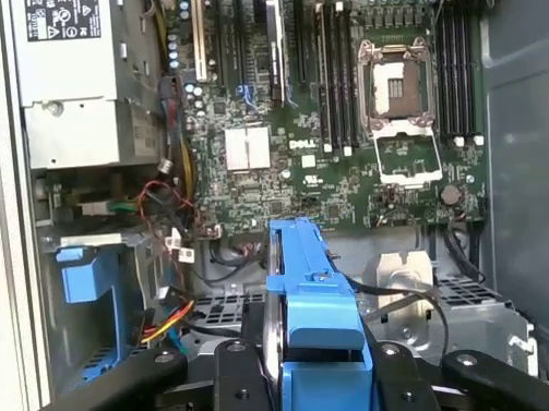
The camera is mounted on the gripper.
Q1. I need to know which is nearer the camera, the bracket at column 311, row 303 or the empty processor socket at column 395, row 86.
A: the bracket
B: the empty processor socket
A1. A

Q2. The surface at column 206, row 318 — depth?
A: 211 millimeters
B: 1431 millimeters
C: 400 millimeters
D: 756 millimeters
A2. C

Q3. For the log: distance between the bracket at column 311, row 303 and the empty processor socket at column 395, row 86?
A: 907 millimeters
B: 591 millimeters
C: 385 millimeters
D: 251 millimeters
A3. C

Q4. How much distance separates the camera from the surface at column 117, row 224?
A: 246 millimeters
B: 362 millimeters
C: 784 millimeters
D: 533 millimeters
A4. B

